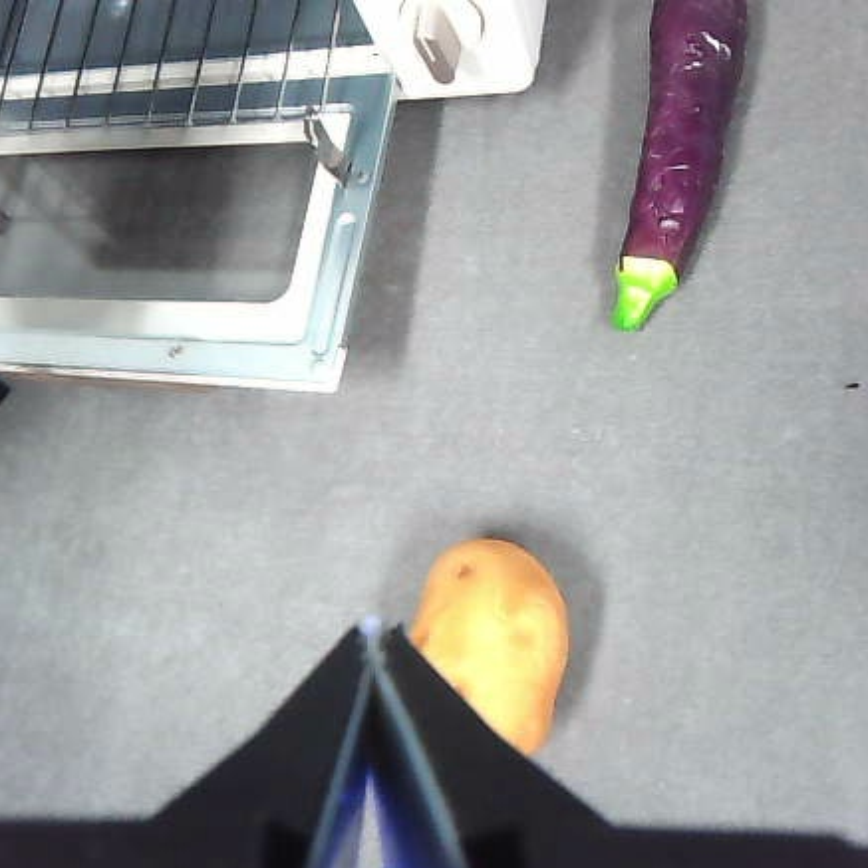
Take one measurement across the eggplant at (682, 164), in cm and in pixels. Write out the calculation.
True size ~ 3.7 cm
Opposite edges: (639, 159), (722, 170)
Size in pixels = sqrt((722 - 639)**2 + (170 - 159)**2) = 84 px
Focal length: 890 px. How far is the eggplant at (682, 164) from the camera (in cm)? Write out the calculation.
Depth = focal length * true size / size in pixels = 890 * 3.7 / 84 = 39.2 cm
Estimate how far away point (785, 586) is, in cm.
36.9
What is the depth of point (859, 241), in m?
0.391
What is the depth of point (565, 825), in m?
0.077
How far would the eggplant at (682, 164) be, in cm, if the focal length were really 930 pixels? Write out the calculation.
Depth = focal length * true size / size in pixels = 930 * 3.7 / 84 = 41.0 cm
